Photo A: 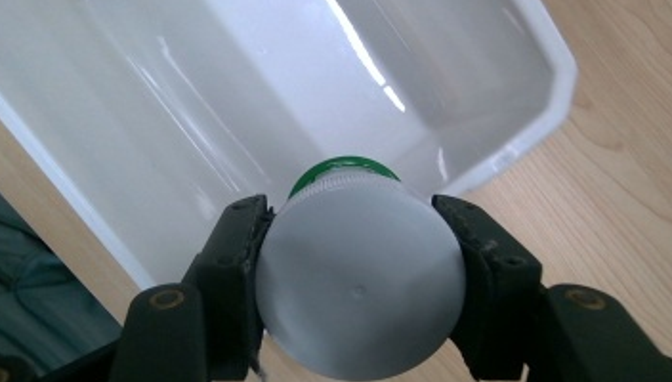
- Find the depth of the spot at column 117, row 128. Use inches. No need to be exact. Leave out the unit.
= 9
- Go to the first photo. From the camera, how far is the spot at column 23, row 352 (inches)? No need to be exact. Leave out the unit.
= 15
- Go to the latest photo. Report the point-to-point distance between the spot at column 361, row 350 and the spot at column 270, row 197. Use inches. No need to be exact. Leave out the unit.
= 8
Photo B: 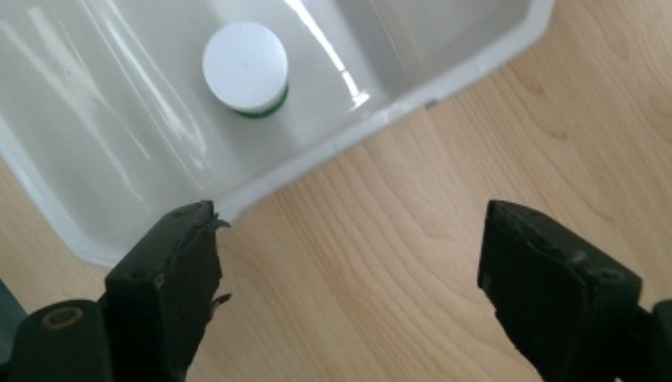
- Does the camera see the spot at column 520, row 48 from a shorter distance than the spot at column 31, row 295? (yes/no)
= yes
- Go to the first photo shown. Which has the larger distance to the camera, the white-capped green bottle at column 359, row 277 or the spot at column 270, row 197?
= spot at column 270, row 197
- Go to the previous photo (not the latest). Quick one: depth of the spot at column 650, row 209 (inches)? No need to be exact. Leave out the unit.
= 11
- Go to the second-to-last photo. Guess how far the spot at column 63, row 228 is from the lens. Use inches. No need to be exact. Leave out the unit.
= 12
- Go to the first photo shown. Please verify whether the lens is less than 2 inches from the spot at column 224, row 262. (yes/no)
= no
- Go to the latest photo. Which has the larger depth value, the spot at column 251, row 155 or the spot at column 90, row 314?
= spot at column 251, row 155
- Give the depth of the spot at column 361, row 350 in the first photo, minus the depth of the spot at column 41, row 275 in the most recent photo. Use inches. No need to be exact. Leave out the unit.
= -7
